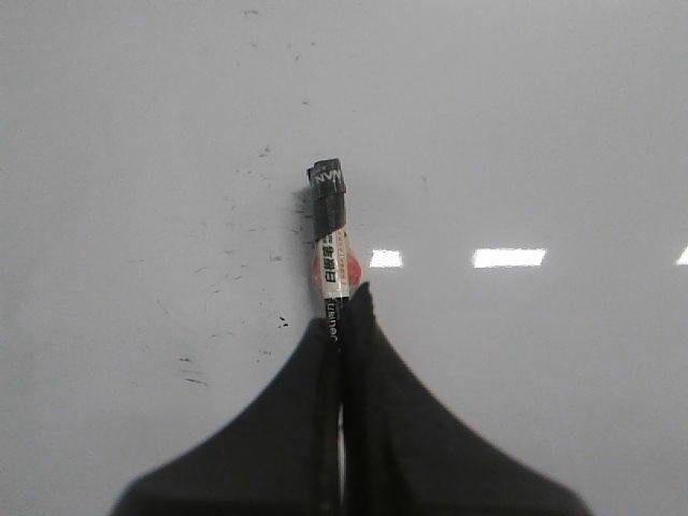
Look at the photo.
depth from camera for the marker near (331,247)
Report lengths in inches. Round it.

11 in

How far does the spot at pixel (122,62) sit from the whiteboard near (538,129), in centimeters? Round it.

27 cm

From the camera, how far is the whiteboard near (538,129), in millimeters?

338 mm

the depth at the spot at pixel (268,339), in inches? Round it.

13 in

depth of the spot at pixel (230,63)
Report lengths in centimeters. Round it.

34 cm

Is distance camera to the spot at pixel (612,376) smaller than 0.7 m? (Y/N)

Y

